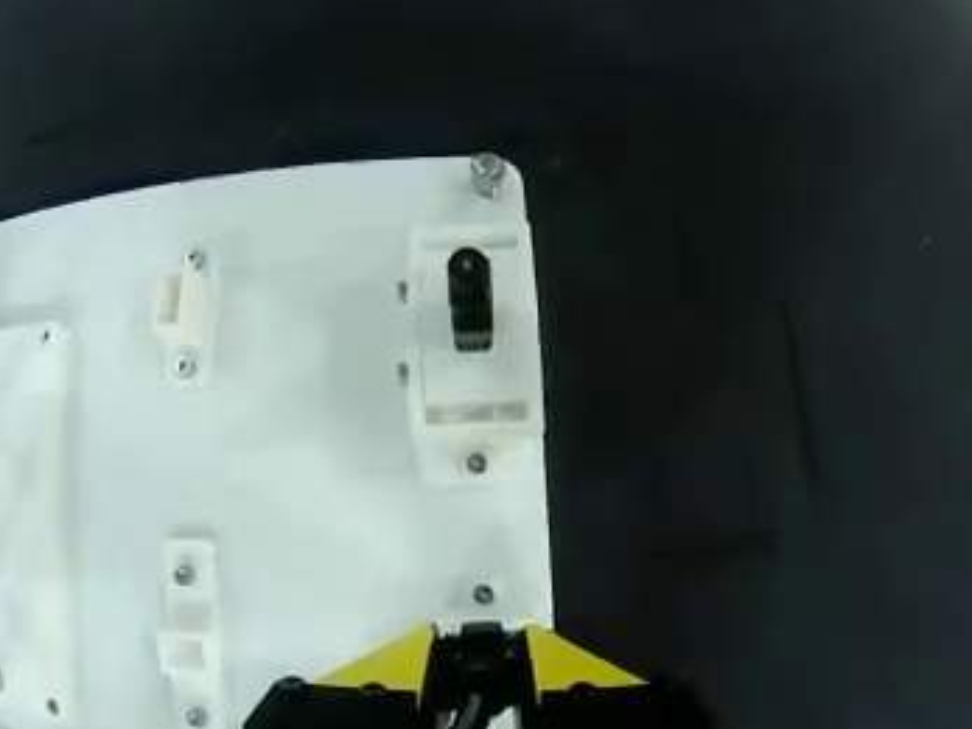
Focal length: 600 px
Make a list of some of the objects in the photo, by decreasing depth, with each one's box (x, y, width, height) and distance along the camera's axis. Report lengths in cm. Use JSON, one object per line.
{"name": "white plastic bracket", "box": [154, 250, 62, 134], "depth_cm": 13.6}
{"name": "white plastic bracket", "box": [406, 216, 137, 272], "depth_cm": 12.8}

